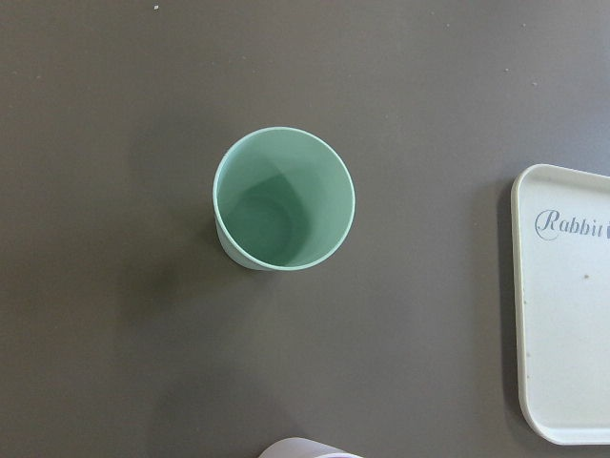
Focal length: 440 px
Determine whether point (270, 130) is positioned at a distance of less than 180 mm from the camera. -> no
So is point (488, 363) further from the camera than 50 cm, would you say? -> no
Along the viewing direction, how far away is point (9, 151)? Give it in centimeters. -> 27 cm
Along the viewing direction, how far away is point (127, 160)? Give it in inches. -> 11 in
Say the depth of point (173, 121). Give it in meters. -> 0.31 m
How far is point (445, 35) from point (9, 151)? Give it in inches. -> 14 in
